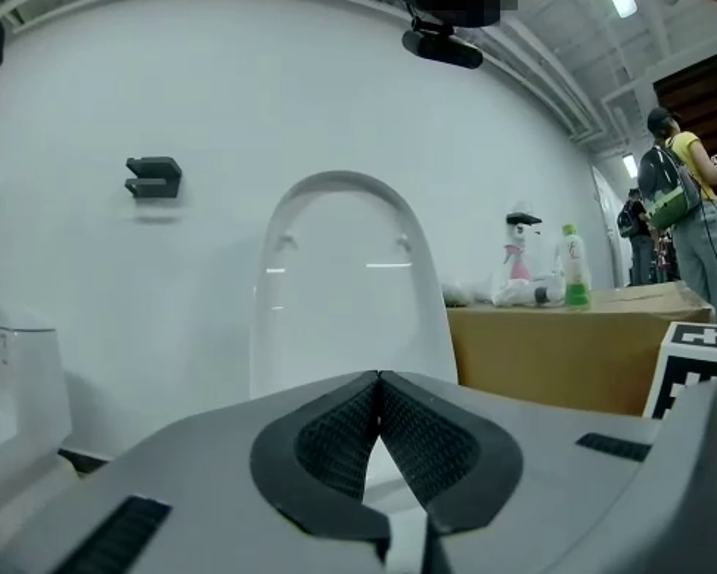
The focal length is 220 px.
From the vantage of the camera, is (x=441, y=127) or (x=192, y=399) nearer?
(x=192, y=399)

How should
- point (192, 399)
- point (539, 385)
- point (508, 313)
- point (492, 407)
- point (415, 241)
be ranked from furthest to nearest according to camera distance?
point (192, 399) > point (415, 241) > point (508, 313) > point (539, 385) > point (492, 407)

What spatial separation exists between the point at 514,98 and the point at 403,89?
1.538 m

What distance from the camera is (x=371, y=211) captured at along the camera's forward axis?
1.726ft

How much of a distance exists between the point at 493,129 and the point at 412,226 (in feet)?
4.886

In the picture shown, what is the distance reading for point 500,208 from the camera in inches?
45.66

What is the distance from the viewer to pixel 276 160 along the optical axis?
731 mm

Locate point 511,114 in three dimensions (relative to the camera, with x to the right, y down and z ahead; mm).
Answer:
(1335, -1503, 1354)

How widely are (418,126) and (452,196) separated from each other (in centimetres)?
42.8

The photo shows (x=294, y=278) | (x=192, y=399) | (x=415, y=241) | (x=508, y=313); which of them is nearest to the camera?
(x=508, y=313)

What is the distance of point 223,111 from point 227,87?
0.467 ft

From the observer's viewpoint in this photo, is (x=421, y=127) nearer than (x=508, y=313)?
No

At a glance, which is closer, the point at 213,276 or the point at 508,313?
the point at 508,313

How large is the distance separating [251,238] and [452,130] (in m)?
1.239

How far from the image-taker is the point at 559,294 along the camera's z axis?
432 mm

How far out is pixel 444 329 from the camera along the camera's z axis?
45.4cm

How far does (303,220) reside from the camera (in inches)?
18.96

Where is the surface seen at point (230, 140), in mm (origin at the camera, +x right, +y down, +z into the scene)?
(-488, -530, 671)

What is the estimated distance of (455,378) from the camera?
0.429 m

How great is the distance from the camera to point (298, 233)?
47.4 centimetres

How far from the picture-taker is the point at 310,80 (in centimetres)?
77.8

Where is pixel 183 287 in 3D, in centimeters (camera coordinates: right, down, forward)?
(-56.0, 1.1, 62.3)

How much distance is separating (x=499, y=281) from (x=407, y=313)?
36.9 cm
